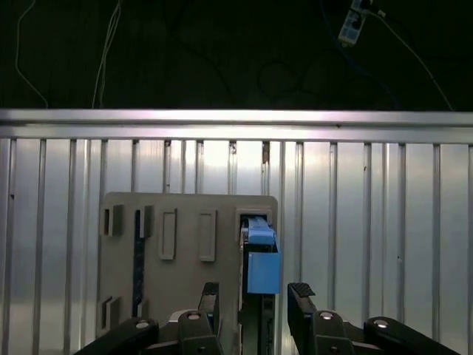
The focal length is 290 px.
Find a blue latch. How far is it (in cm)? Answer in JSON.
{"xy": [263, 262], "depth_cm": 19.1}
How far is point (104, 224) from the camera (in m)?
0.329
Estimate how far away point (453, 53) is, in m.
1.165
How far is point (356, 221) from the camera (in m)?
0.346
